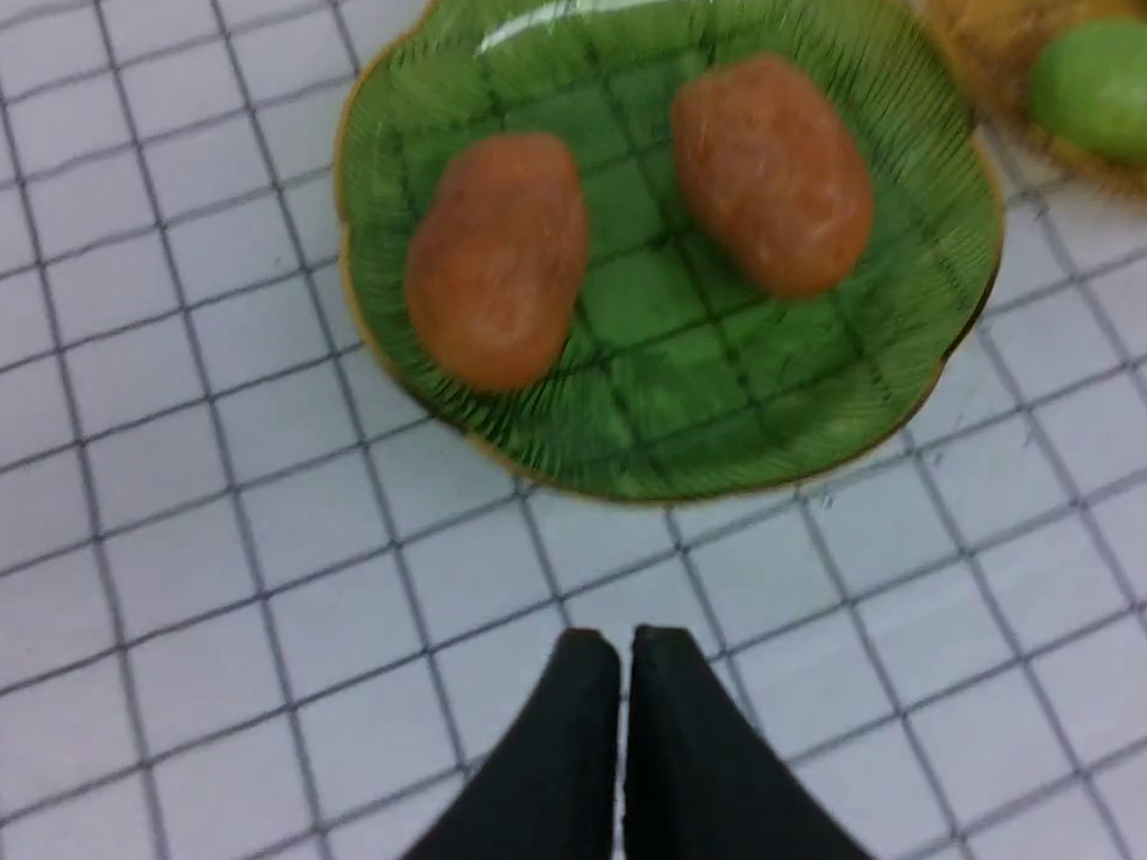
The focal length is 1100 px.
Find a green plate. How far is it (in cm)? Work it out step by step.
Location: (720, 389)
Endpoints: (344, 242), (1001, 242)
Size in the image = 1001 − 344 = 657 px
Actual size ≈ 24.4 cm
Depth = focal length × actual size / size in the image = 1100 × 24.4 / 657 = 40.9 cm
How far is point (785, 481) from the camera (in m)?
0.370
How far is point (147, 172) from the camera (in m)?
0.449
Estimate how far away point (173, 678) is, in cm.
36.7
